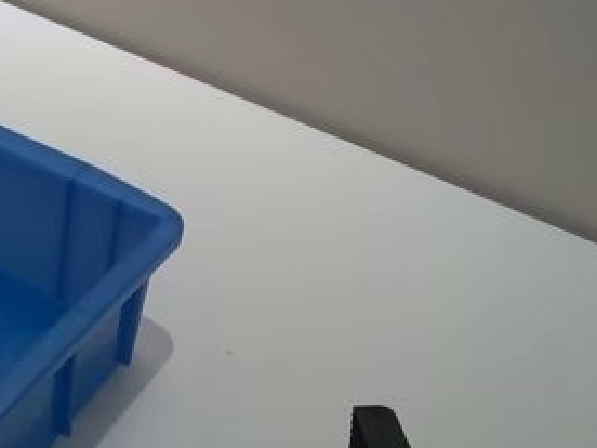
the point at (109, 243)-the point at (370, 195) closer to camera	point at (109, 243)
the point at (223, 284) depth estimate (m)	0.424
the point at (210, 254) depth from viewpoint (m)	0.440
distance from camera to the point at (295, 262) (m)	0.453
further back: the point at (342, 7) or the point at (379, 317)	point at (342, 7)
